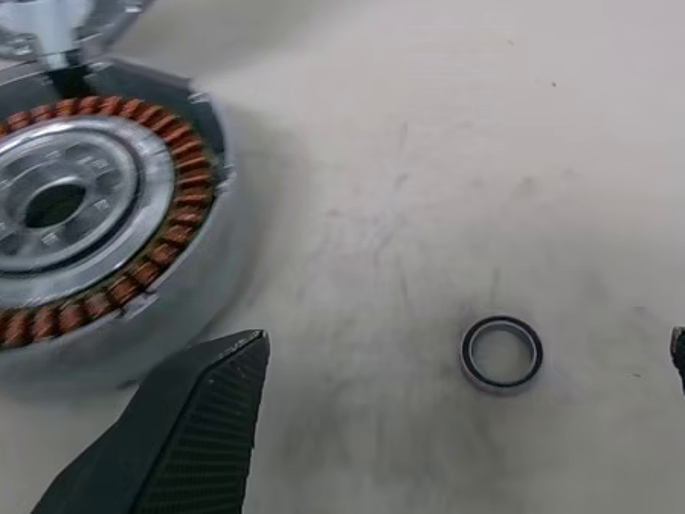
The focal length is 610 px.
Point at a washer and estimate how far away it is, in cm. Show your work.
Position in the image: (501, 324)
Edge pixels: (461, 355), (542, 355)
Size in the image = 542 − 461 = 81 px
Actual size ≈ 1.8 cm
Distance = focal length × actual size / size in the image = 610 × 1.8 / 81 = 13.6 cm
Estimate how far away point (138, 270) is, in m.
0.134
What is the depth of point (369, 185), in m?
0.168
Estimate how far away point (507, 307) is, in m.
0.148
